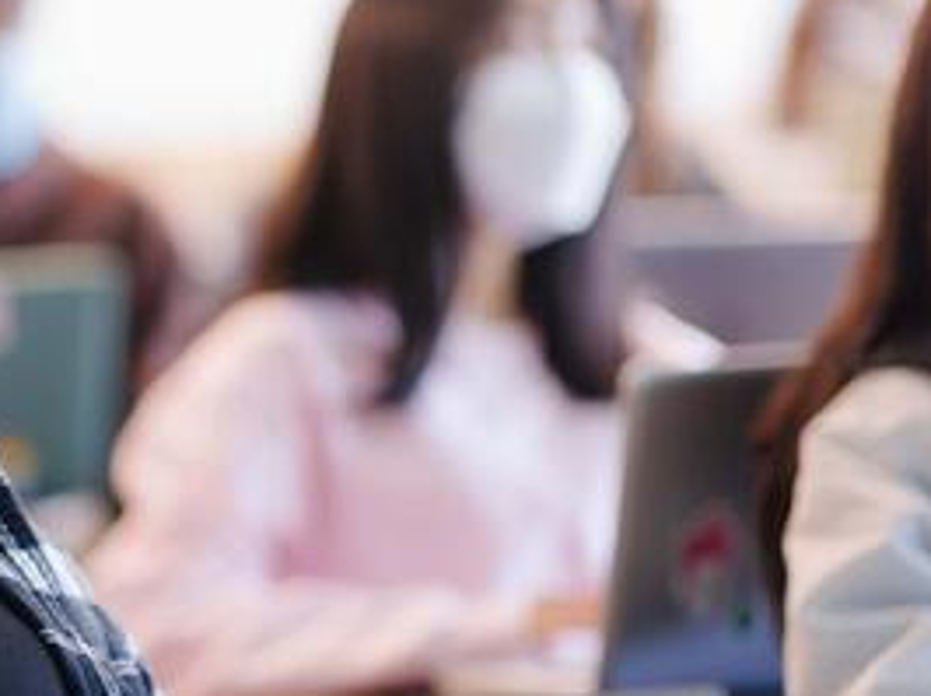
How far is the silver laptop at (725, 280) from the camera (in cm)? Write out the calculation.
Edges: (619, 219), (850, 271)
True size ~ 25.7 cm
Apparent size = sqrt((850 - 619)**2 + (271 - 219)**2) = 237 px
Focal length ~ 5770 px
Depth = focal length * true size / apparent size = 5770 * 25.7 / 237 = 625.7 cm
